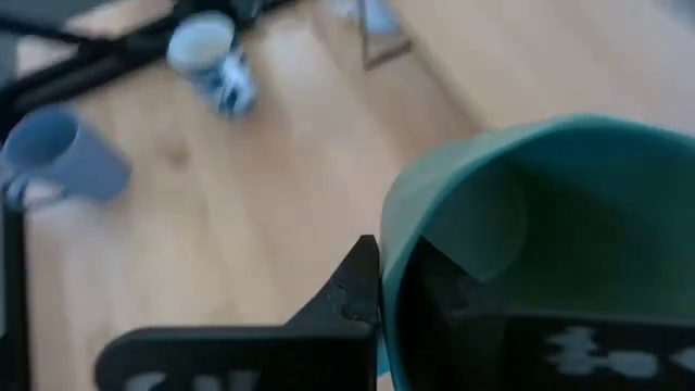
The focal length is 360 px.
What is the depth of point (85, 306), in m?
0.405
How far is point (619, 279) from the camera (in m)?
0.120
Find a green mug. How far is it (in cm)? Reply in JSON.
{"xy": [551, 201], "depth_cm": 13.7}
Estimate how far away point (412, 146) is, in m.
0.438
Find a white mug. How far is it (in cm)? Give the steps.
Position in the image: (206, 55)
Endpoints: (184, 76), (244, 54)
Span in the image = sqrt((244 - 184)^2 + (76 - 54)^2) = 64 px
Actual span ≈ 7.3 cm
Distance = focal length * actual span / span in the image = 360 * 7.3 / 64 = 41.1 cm
